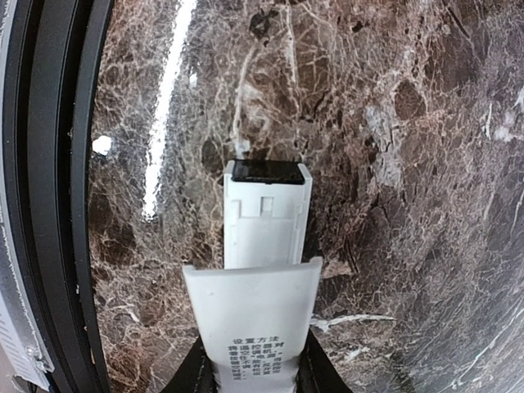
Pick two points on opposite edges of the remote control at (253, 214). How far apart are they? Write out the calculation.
Physical size ≈ 2.9 cm
Edges: (223, 214), (307, 214)
Size in pixels = 307 - 223 = 84 px
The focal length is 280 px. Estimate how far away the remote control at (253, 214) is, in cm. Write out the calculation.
Distance from the camera = focal length × physical size / size in pixels = 280 × 2.9 / 84 = 9.7 cm
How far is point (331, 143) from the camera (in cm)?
10.8
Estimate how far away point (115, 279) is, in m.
0.135
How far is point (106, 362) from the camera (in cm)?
16.7
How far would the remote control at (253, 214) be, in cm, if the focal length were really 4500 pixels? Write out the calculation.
Distance from the camera = focal length × physical size / size in pixels = 4500 × 2.9 / 84 = 155.4 cm
